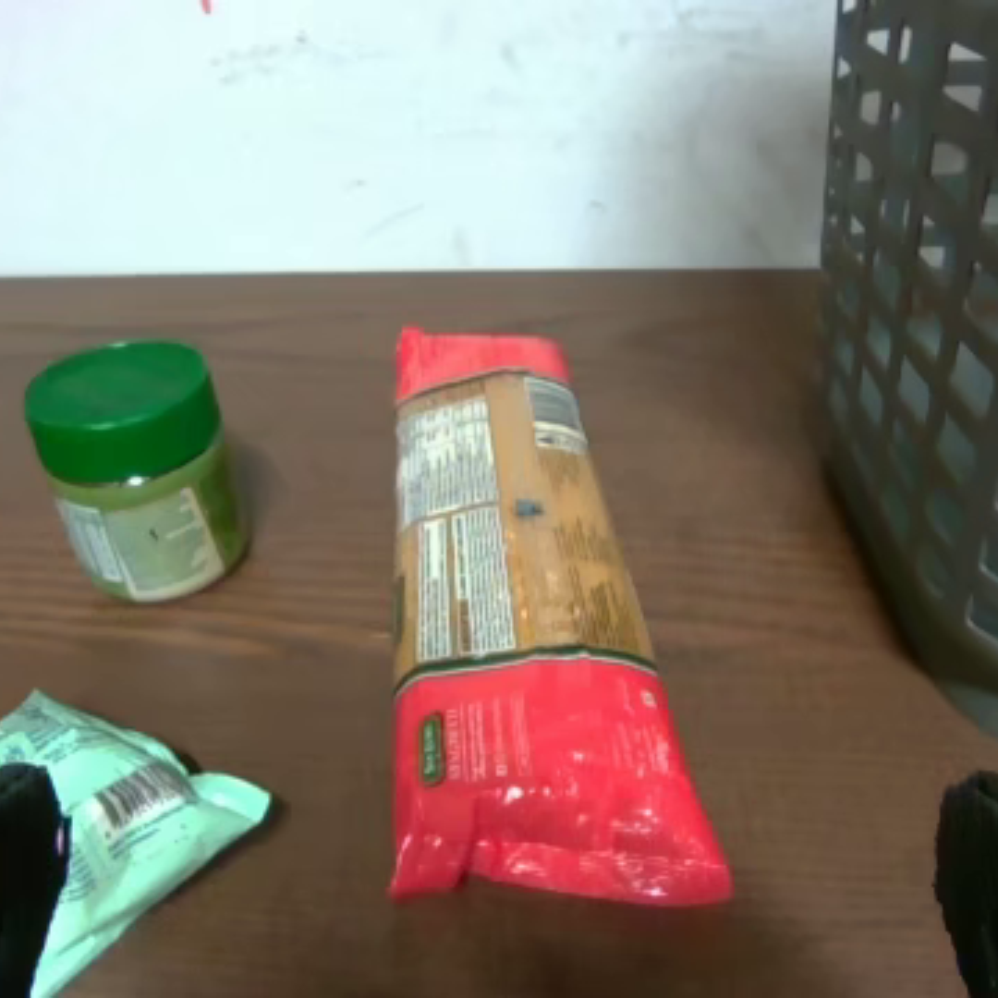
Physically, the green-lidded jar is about 3.9 in in length.
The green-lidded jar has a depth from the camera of 12.4 in.
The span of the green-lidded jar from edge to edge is 2.4 in.
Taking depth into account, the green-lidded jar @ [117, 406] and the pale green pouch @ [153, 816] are 5.8 in apart.
